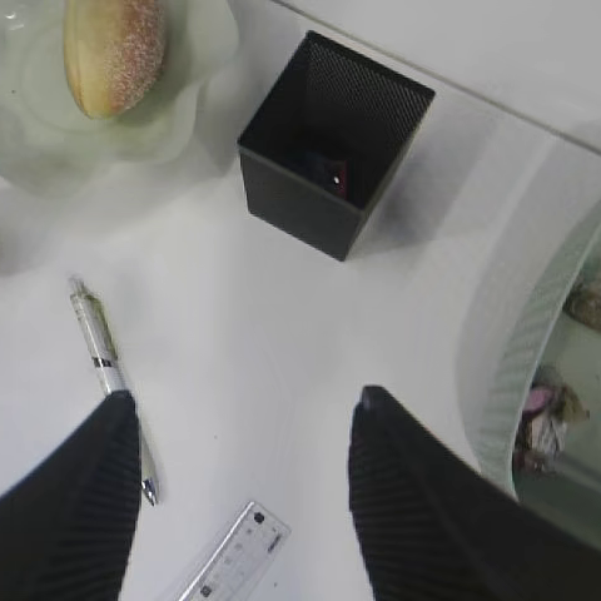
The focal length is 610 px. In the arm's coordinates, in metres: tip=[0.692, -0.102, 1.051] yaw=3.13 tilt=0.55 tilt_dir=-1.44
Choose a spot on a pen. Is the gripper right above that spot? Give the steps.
Pen: at (87, 306)
Going straight down, the gripper lands at: (271, 367)
Offset right in the picture: about -0.116 m
Offset up in the picture: about 0.040 m
Picture right, in the arm's axes = (cos(yaw), sin(yaw)) = (cos(3.13), sin(3.13)) = (-1.000, 0.012)
Picture up, in the arm's axes = (-sin(yaw), cos(yaw)) = (-0.012, -1.000)
Move = offset right * picture right + offset up * picture up = -0.116 * (-1.000, 0.012) + 0.040 * (-0.012, -1.000) = (0.116, -0.041) m
Goal = tip + move = (0.692, -0.102) + (0.116, -0.041) = (0.808, -0.143) m
Length of the move = sqrt(0.116^2 + (-0.041)^2) = 0.123 m
Lined up (within 0.02 m)? 0.123 >= 0.02, so no
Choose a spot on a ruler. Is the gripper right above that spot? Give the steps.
Ruler: at (228, 576)
Going straight down, the gripper lands at: (271, 367)
Offset right in the picture: about -0.027 m
Offset up in the picture: about -0.118 m
Picture right, in the arm's axes = (cos(yaw), sin(yaw)) = (cos(3.13), sin(3.13)) = (-1.000, 0.012)
Picture up, in the arm's axes = (-sin(yaw), cos(yaw)) = (-0.012, -1.000)
Move = offset right * picture right + offset up * picture up = -0.027 * (-1.000, 0.012) + (-0.118) * (-0.012, -1.000) = (0.028, 0.118) m
Goal = tip + move = (0.692, -0.102) + (0.028, 0.118) = (0.720, 0.016) m
Length of the move = sqrt(0.028^2 + 0.118^2) = 0.121 m
Lined up (within 0.02 m)? 0.121 >= 0.02, so no
